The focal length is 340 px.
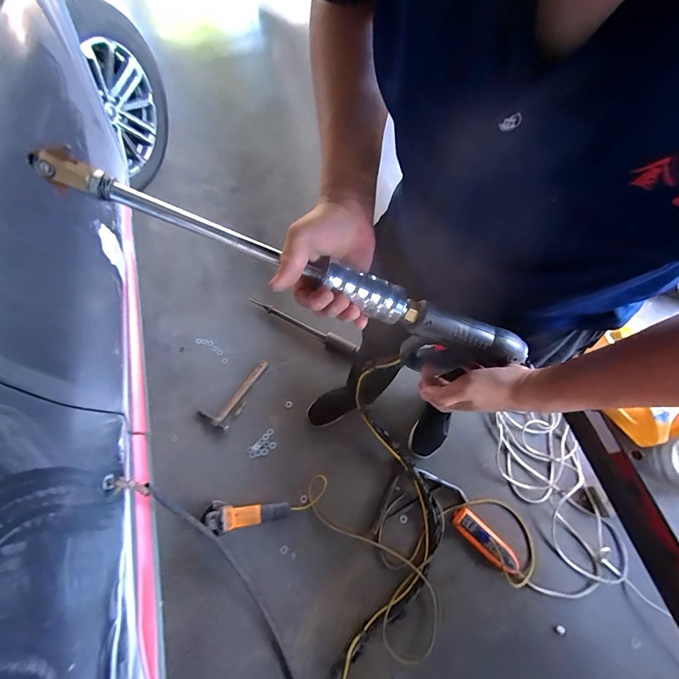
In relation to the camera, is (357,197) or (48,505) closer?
(357,197)

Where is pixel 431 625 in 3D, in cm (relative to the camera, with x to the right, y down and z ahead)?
(27.3, 85.7, 97.9)

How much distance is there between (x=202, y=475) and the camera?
1.098 metres

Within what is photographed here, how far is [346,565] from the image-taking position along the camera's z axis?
1.066 m

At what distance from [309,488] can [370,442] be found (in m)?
0.264

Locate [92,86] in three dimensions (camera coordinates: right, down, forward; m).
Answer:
(-0.800, -0.811, 1.093)

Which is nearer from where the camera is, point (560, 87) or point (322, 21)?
point (560, 87)

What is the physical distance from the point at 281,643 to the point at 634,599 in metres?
1.066

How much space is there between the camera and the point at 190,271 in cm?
141.9

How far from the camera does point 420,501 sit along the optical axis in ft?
3.662

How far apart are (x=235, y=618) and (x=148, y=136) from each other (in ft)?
6.626

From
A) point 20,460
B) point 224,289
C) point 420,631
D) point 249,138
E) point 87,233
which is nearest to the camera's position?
point 20,460

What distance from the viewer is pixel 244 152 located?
2.027 metres

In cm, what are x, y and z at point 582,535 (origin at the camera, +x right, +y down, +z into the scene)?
(77.8, 63.3, 108.7)

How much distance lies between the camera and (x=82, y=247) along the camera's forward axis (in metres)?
0.780

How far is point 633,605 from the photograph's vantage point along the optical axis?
100.5 cm

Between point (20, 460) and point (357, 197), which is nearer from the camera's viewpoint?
point (357, 197)

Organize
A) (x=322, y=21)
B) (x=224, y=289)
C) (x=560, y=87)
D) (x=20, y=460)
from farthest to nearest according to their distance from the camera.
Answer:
(x=224, y=289) > (x=20, y=460) > (x=322, y=21) > (x=560, y=87)

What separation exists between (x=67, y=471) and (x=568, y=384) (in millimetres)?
716

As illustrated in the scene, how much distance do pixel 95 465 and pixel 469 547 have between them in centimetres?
107.3

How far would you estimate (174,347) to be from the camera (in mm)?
1323

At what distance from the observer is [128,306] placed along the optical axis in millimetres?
911

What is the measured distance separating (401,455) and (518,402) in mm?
828
